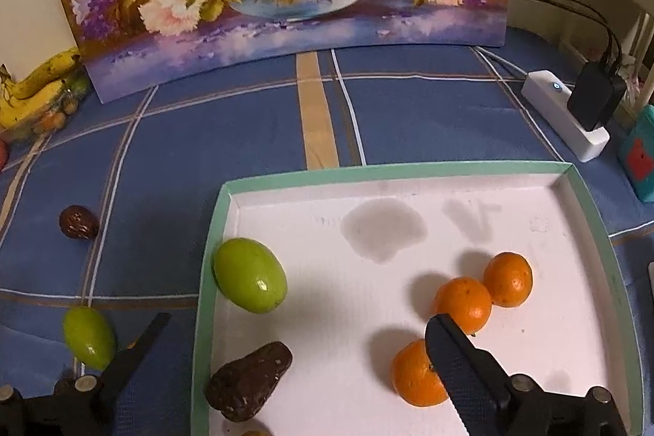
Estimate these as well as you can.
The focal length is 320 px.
**Question:** the green fruit at x=249, y=273, width
**Answer:** Approx. 4.9 cm.

**Question:** Please compare the power strip and the dark brown fruit at x=240, y=389 and say which is nearer to the camera.
**Answer:** The dark brown fruit.

